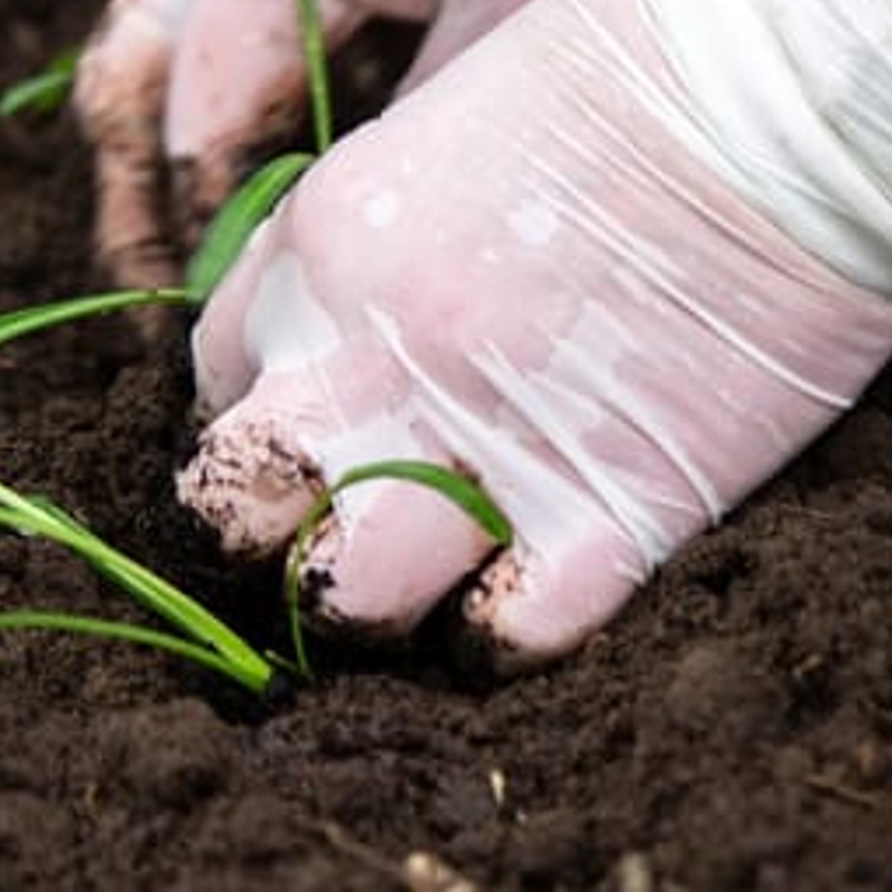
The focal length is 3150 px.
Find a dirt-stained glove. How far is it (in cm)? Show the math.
Pixel: (522, 334)
Opposite edges: (229, 543), (725, 187)
Apparent size = sqrt((725 - 229)^2 + (543 - 187)^2) = 611 px
Real size ≈ 11.3 cm
Depth = focal length * real size / apparent size = 3150 * 11.3 / 611 = 58.3 cm
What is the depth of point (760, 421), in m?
0.58
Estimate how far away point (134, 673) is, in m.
0.57
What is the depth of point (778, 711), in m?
0.53
